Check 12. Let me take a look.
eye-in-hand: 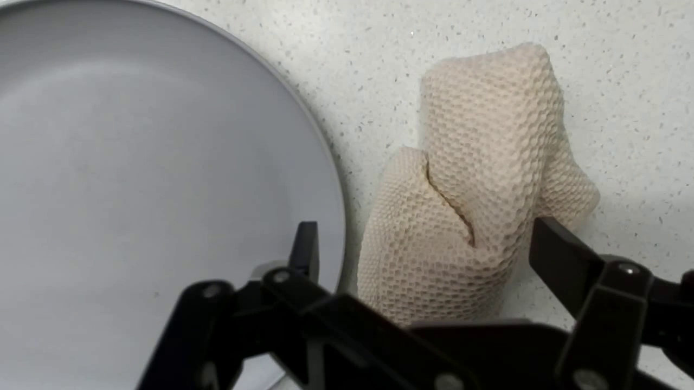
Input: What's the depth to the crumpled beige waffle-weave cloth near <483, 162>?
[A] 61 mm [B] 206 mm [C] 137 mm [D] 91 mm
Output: B
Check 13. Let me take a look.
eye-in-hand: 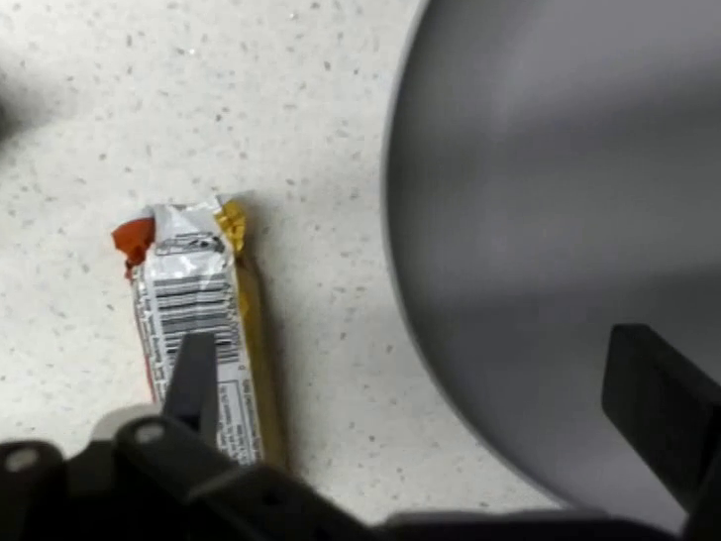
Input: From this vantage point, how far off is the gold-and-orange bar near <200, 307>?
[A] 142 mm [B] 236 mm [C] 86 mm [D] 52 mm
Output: B
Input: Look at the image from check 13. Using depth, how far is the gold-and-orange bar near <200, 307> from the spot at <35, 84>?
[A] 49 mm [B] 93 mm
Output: B
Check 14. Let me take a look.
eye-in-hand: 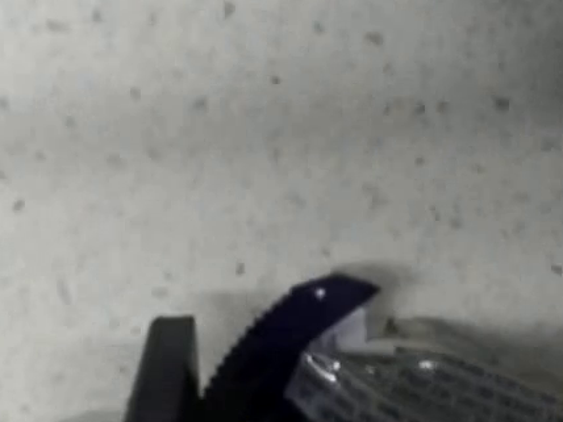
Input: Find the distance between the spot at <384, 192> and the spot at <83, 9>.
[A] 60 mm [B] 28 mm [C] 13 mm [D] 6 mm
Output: A
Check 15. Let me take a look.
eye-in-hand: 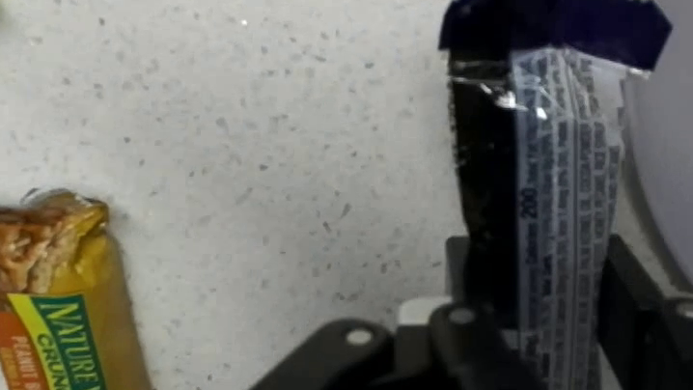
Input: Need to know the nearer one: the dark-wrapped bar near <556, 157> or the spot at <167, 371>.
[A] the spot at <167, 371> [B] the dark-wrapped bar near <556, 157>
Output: B
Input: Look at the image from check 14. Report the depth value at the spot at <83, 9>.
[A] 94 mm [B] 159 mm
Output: B
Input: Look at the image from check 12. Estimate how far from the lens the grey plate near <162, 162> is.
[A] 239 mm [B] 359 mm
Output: A
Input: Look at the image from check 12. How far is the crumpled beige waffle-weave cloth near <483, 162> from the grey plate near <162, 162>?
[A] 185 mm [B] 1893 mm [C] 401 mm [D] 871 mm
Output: A
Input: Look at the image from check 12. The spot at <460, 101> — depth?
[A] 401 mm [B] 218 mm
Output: B
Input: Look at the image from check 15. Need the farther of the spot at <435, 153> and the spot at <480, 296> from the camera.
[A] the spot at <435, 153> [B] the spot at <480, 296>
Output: A
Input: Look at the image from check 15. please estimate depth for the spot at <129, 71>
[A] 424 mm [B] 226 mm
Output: B
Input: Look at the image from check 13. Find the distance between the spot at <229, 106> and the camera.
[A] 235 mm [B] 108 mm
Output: A
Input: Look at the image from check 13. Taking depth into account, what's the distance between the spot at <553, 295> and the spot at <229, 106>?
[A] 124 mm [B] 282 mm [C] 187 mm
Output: A
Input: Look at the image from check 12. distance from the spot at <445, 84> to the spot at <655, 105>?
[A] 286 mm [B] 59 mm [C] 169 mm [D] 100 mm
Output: C
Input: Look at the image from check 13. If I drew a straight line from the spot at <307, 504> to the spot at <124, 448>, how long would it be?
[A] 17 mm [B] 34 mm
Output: B
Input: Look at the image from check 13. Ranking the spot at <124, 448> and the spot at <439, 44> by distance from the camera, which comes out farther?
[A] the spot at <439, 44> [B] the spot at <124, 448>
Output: A
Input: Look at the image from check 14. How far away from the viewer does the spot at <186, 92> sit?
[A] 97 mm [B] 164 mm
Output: B
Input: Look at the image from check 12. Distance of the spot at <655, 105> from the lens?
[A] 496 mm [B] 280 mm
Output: B
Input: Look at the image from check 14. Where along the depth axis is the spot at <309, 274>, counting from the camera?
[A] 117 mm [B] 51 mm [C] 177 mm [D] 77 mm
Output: C
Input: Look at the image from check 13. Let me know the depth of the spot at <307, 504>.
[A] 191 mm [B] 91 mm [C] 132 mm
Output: B
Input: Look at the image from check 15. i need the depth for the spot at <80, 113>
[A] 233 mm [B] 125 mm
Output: A
